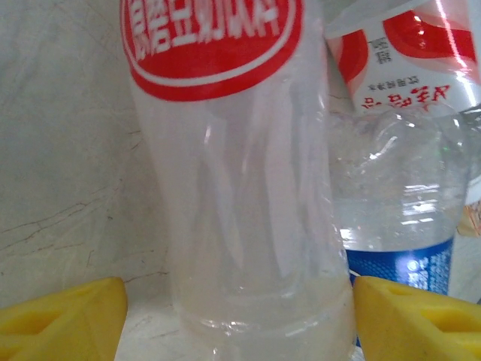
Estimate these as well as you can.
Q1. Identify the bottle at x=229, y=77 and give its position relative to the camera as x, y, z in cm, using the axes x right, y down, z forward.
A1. (-0.1, -2.2, 6.2)

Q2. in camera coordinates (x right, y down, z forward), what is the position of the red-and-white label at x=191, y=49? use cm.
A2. (-0.9, -2.8, 6.2)

